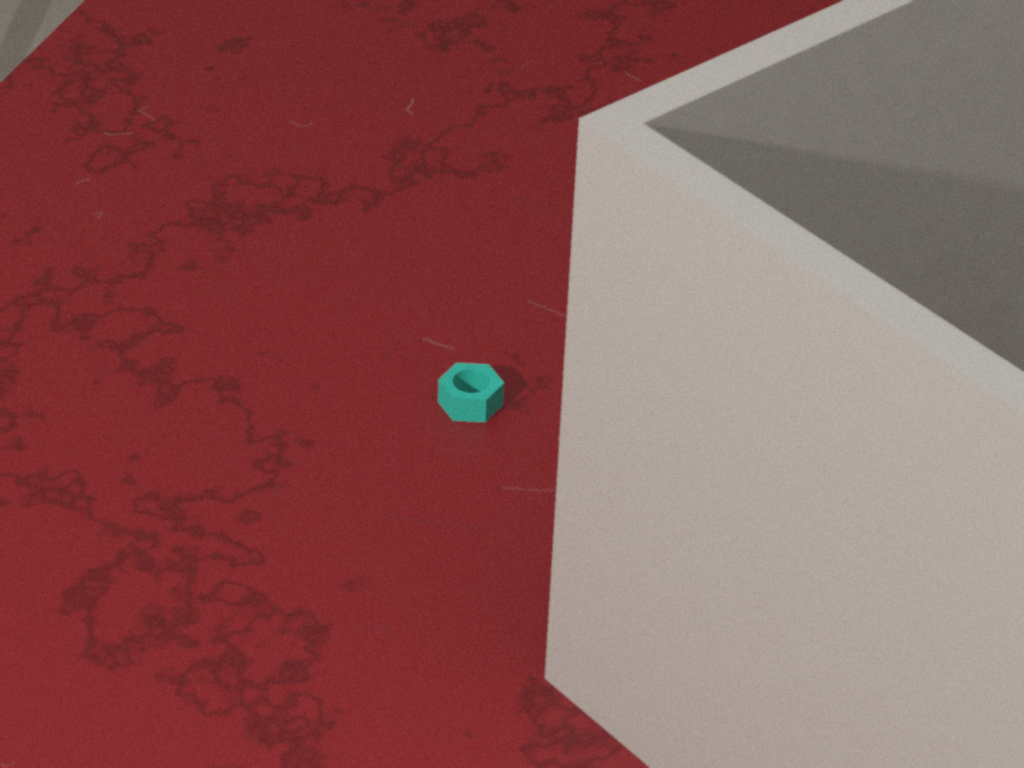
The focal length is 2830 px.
1. how far is pixel (970, 393) from the nut seen at (470, 392) in real life
11.0 inches
2. From where this photo was taken, how far away is the nut seen at (470, 392)?
31.9 inches
3. What is the Euclidean distance between pixel (278, 95) and pixel (25, 81)?
3.3 inches
4. Looking at this photo, what's the depth of pixel (970, 393)?
21.6 inches
5. What's the depth of pixel (503, 196) in this frame?
34.9 inches
6. which is deeper pixel (469, 418) or pixel (278, 95)
pixel (278, 95)
7. I need to know if pixel (764, 601) is closer than 13 inches to the camera.
no
